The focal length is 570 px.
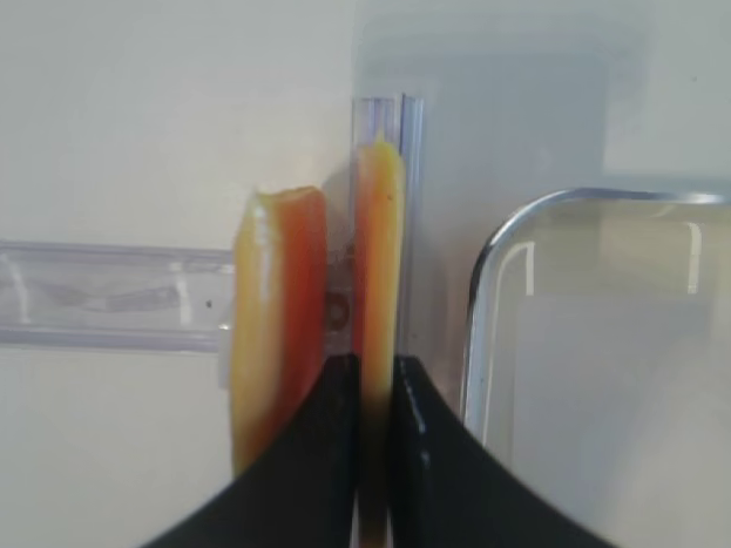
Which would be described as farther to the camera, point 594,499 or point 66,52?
point 594,499

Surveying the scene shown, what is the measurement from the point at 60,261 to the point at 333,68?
106 millimetres

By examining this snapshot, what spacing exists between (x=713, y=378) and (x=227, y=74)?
0.183 m

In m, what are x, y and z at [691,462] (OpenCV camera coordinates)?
(0.110, 0.063, 0.197)

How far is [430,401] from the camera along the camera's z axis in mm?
97

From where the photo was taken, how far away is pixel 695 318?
18.6 cm

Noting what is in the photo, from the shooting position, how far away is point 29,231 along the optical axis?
184 millimetres

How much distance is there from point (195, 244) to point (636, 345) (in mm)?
146

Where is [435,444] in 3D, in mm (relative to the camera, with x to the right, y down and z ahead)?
(10, 24, 84)

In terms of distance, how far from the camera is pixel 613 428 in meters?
0.196

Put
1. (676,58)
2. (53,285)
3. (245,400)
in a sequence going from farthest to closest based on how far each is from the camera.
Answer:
(53,285) → (676,58) → (245,400)

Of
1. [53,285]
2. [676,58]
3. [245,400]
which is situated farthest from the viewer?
[53,285]

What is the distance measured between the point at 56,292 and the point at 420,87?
133 millimetres

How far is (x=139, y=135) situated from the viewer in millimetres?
176

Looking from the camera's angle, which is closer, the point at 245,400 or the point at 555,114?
the point at 245,400

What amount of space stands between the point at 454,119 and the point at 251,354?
0.115m

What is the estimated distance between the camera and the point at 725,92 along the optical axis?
0.169 meters

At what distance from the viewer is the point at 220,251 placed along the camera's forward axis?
184 millimetres

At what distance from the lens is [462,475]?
7.6 centimetres

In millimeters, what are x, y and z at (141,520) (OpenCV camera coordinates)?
(-79, 86, 208)

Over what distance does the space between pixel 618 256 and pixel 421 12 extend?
97 millimetres

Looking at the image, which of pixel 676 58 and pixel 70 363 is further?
pixel 70 363

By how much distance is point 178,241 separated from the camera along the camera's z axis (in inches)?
7.23
